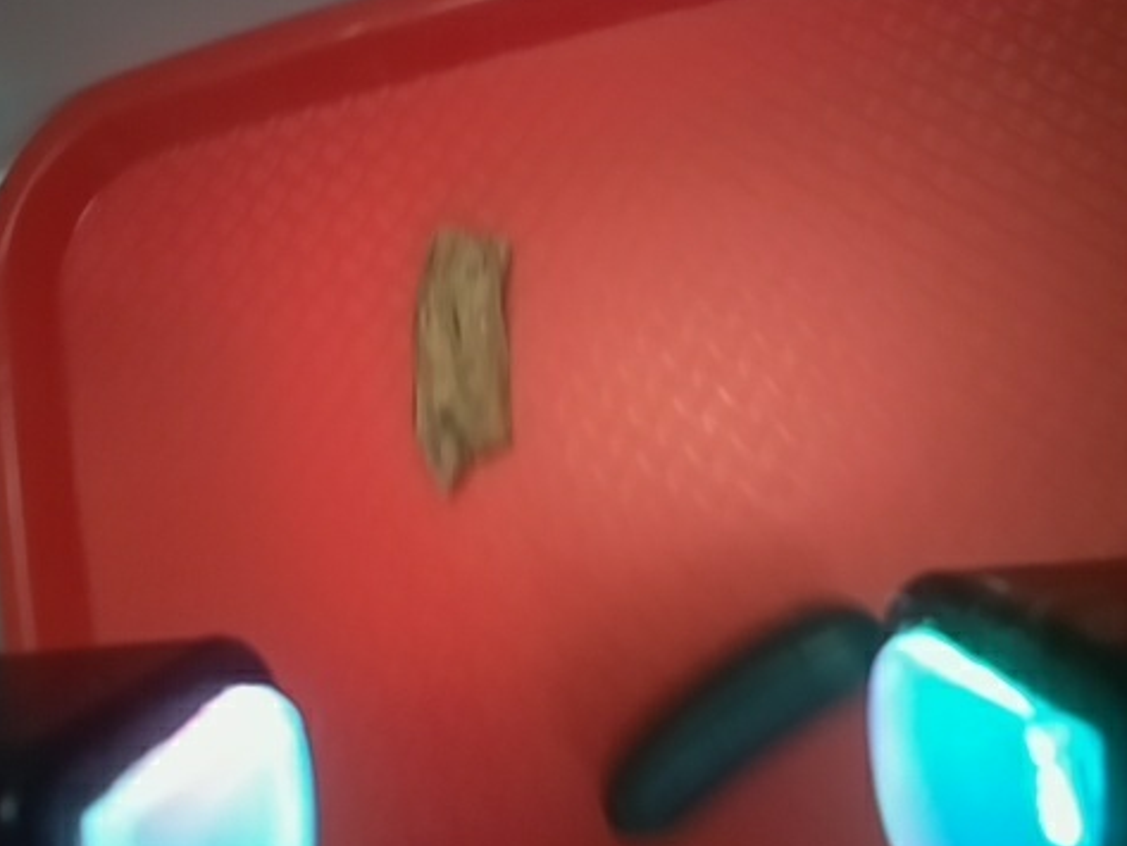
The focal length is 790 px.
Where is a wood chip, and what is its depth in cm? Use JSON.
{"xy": [463, 356], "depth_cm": 19.2}
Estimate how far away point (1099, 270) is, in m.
0.19
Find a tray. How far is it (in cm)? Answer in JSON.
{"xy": [39, 310], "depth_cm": 21.1}
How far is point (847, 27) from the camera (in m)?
0.21
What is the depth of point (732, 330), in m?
0.20
